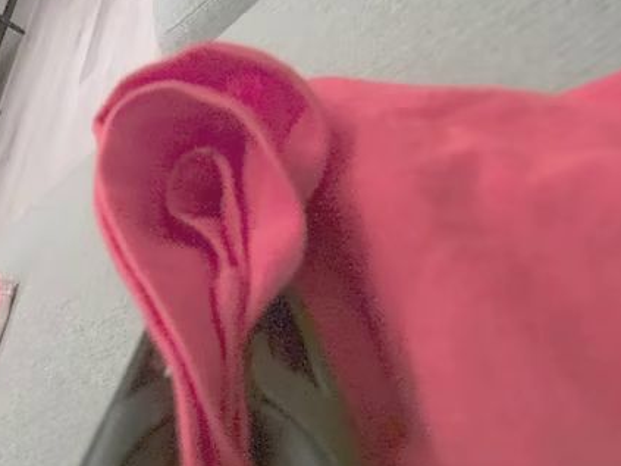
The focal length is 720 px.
Relative to the spot at (279, 249), how far back does the spot at (385, 44) sit?
Answer: 16.0cm
Which object lies further away from the lens, the spot at (2, 135) or the spot at (122, 435)?
Answer: The spot at (2, 135)
How much distance lies between the spot at (385, 44) and the spot at (279, 249), point to point?
Answer: 17.6cm
i need the depth for the spot at (486, 69)
Answer: 21.0cm
Find the real distance, not the image one, between the spot at (122, 435) and the spot at (486, 69).
Answer: 16.7cm
Can you estimate how far the spot at (128, 16) is from the spot at (2, 135)?
Answer: 82.9cm
The spot at (37, 385) and the spot at (128, 16): which is further from the camera?
Answer: The spot at (128, 16)
